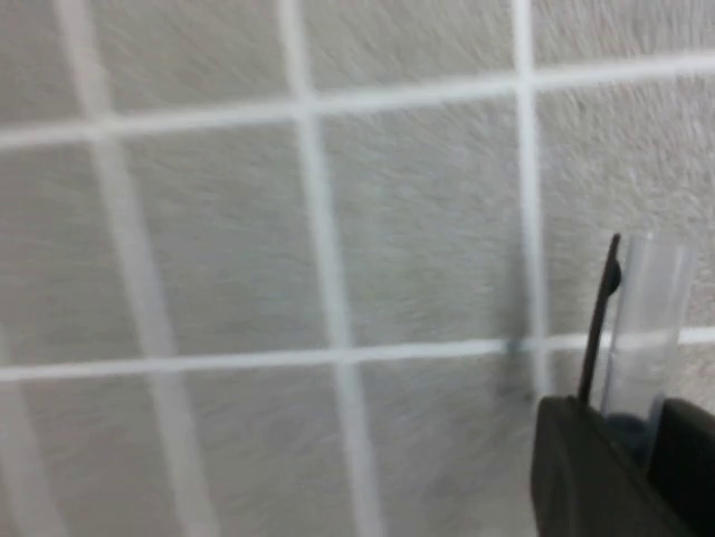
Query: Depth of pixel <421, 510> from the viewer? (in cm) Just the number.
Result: 12.8
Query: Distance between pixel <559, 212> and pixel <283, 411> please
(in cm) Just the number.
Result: 6.2
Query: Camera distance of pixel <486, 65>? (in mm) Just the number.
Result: 111
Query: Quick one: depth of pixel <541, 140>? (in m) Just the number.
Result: 0.114
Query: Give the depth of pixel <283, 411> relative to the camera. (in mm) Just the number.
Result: 129
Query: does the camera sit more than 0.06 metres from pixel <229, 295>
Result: Yes
